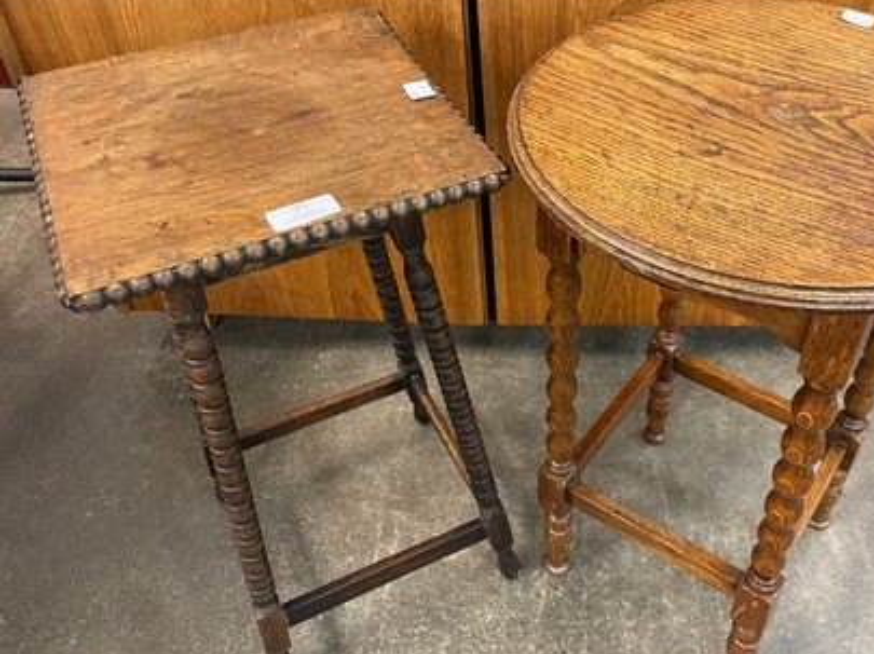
Estimate how far from the lens the white auction label located at x=303, y=212 is. Reply in plain English.
Answer:
I'd say 1.40 metres.
Can the hand, opened 0.2 metres, get around the square oak side table located at x=266, y=203?
Answer:
no
I'd like the real length of the white auction label located at x=303, y=212, please. Reply in plain English.
Answer:
My estimate is 0.07 metres.
Please identify which of the round oak occasional table located at x=769, y=232 and the wooden furniture leg located at x=229, y=465 is nearest the camera. Reply in plain English.
Answer:
It looks like the round oak occasional table is nearer.
How far is the square oak side table located at x=266, y=203 from me, looking through this camera? Reply in plain English.
Answer:
Roughly 1.42 metres from the viewpoint.
